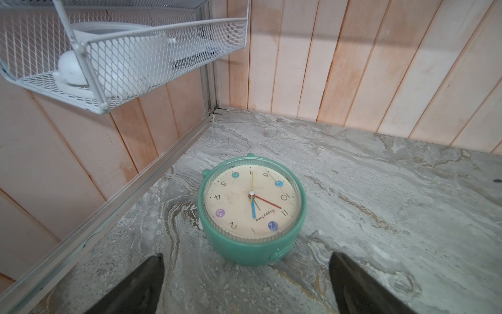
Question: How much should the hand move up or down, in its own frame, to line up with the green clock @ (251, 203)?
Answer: Go 3.5 cm down.

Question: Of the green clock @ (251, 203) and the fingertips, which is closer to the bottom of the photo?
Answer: The fingertips are nearer the bottom of the photo than the green clock @ (251, 203).

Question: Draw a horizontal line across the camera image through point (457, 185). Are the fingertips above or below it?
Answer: The fingertips appear below point (457, 185) in the camera image.

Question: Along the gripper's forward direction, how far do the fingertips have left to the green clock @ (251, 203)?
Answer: The green clock @ (251, 203) is 8.5 cm ahead.

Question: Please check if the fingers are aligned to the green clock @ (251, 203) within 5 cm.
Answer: Yes

